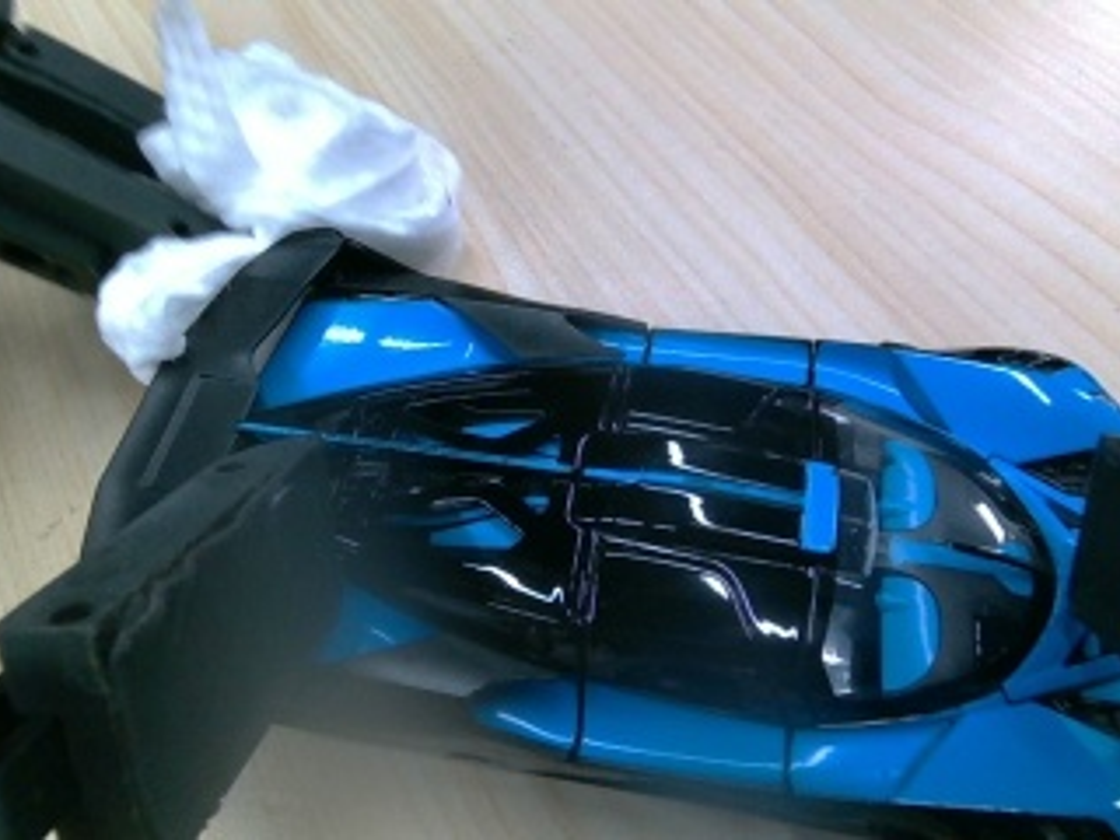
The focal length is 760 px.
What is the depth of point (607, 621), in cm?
8.8
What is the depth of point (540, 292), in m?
0.151
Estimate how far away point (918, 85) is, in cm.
17.7
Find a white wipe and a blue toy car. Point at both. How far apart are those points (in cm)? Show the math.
White wipe: at (285, 152), depth ≈ 11.9 cm
Blue toy car: at (708, 544), depth ≈ 8.8 cm
Offset across the image ≈ 8.5 cm
Depth offset = 11.9 - 8.8 = 3.1 cm
Straight-line distance = sqrt(offset across the image^2 + depth offset^2) = sqrt(8.5^2 + 3.1^2) = 9.0 cm
